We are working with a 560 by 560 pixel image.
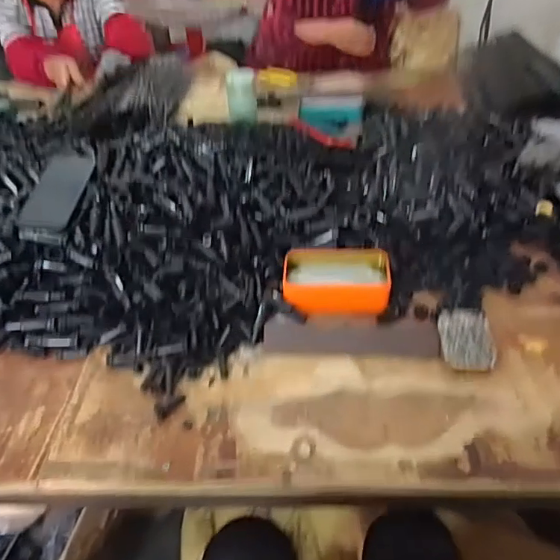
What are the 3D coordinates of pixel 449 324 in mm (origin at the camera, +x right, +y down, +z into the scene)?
(210, 55, 612)

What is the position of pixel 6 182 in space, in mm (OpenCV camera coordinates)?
(-417, -148, 752)

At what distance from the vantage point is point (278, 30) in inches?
51.50

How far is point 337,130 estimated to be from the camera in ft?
3.472

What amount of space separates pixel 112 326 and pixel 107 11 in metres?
1.216

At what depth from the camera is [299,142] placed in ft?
3.101

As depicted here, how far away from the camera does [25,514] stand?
1010 millimetres

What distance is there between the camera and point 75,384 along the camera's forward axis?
1.973ft

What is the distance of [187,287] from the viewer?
2.147ft

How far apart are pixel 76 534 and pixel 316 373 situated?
2.276 feet

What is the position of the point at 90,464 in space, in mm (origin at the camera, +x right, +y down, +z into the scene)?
(-200, 195, 523)

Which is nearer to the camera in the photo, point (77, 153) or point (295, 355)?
point (295, 355)

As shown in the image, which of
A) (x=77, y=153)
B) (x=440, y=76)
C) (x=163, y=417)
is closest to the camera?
(x=163, y=417)

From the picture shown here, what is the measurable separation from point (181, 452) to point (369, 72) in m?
1.191

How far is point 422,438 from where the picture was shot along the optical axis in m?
0.528

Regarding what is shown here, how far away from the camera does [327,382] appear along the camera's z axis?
588 mm

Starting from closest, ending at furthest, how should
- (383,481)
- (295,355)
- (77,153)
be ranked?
(383,481) → (295,355) → (77,153)

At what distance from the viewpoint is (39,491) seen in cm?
50.6

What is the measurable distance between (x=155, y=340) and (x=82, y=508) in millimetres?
575

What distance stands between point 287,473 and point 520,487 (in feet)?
0.747

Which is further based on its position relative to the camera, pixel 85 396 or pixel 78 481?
pixel 85 396

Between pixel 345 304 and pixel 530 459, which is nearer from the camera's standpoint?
pixel 530 459

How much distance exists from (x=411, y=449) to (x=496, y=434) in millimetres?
95
